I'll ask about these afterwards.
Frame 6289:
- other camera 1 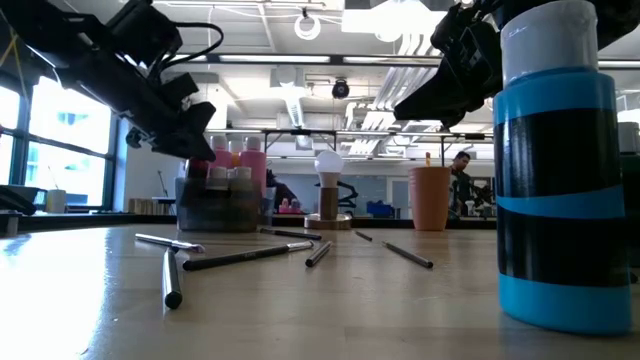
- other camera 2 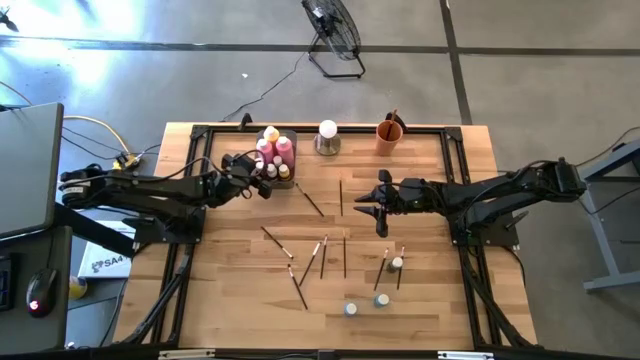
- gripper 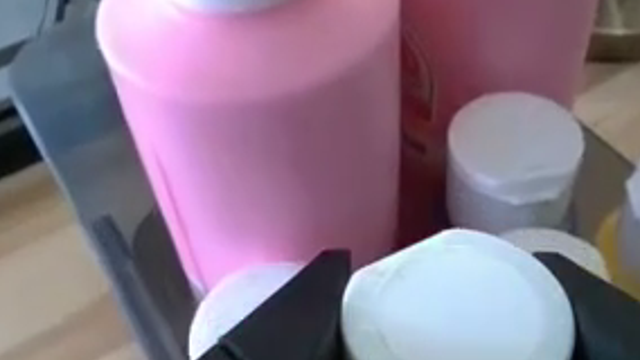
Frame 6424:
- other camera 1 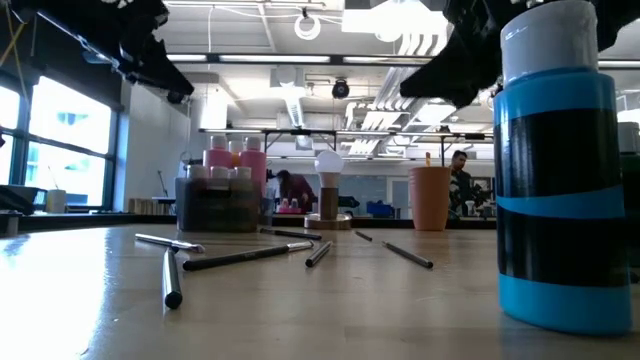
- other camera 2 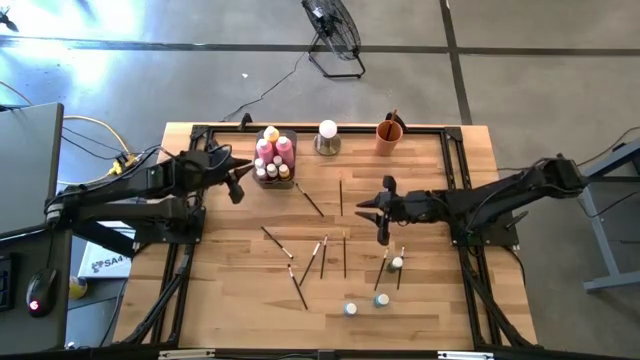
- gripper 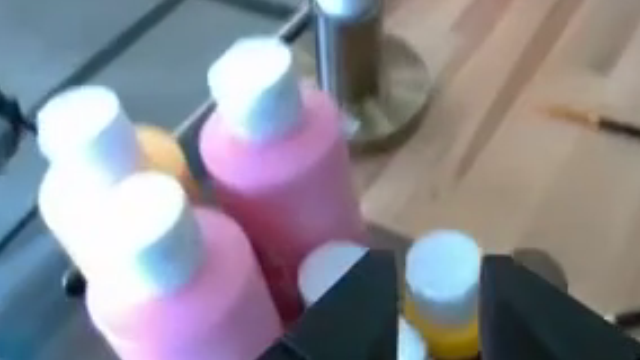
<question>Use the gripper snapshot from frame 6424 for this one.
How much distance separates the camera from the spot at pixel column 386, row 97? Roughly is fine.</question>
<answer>0.43 meters.</answer>
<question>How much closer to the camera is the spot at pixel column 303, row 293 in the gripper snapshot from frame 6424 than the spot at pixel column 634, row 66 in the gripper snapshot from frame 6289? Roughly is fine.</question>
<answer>0.05 meters.</answer>
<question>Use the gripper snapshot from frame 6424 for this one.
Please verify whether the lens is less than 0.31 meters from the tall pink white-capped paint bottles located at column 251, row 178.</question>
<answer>Yep.</answer>
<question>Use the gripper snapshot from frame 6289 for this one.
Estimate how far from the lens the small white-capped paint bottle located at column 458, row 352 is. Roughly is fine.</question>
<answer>0.08 meters.</answer>
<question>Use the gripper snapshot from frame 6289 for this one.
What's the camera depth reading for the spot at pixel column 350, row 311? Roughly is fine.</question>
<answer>0.08 meters.</answer>
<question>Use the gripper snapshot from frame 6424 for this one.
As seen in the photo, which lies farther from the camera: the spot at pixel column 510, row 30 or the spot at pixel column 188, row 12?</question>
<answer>The spot at pixel column 188, row 12.</answer>
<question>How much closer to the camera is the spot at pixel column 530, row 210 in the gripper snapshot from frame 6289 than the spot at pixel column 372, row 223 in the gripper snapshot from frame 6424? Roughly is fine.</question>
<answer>0.26 meters.</answer>
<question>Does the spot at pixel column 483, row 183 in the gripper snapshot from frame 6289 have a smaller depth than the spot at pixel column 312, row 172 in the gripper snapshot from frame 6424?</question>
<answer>Yep.</answer>
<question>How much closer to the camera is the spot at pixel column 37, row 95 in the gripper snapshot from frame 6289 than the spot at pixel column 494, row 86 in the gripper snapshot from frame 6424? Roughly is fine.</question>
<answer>0.25 meters.</answer>
